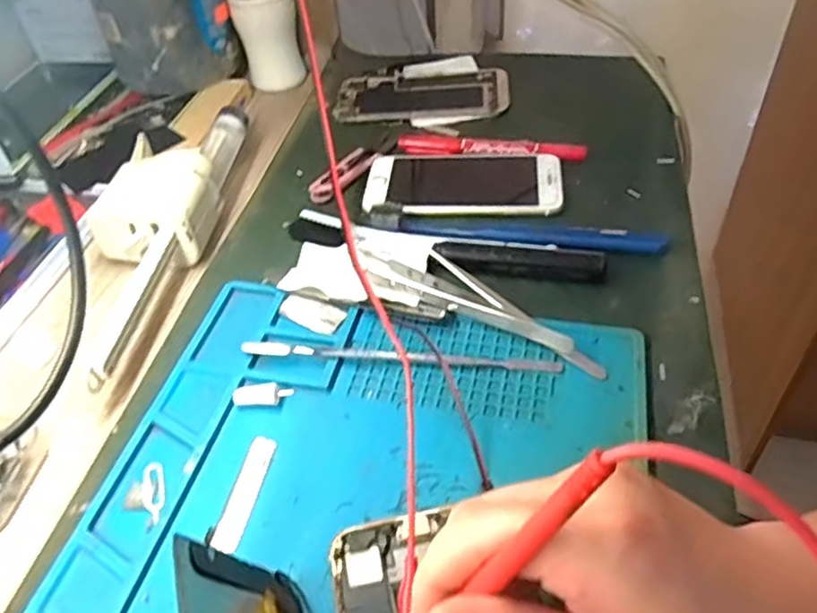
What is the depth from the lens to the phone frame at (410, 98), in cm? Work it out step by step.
Opposite edges: (334, 102), (510, 92)
True span across the view ≈ 15.2 cm
Span in pixels = √((510 - 334)² + (102 - 92)²) = 176 px
Focal length ≈ 660 px
Distance = focal length · true span / span in pixels = 660 · 15.2 / 176 = 57.0 cm
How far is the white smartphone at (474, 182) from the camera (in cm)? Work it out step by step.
Opposite edges: (364, 186), (563, 184)
True span across the view ≈ 14.0 cm
Span in pixels = √((563 - 364)² + (186 - 184)²) = 199 px
Distance = focal length · true span / span in pixels = 660 · 14.0 / 199 = 46.4 cm
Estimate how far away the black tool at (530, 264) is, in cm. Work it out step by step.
Opposite edges: (437, 252), (607, 266)
True span across the view ≈ 10.4 cm
Span in pixels = √((607 - 437)² + (266 - 252)²) = 171 px
Distance = focal length · true span / span in pixels = 660 · 10.4 / 171 = 40.1 cm
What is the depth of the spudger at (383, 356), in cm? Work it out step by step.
Opposite edges: (241, 348), (563, 366)
True span across the view ≈ 17.3 cm
Span in pixels = √((563 - 241)² + (366 - 348)²) = 323 px
Distance = focal length · true span / span in pixels = 660 · 17.3 / 323 = 35.3 cm
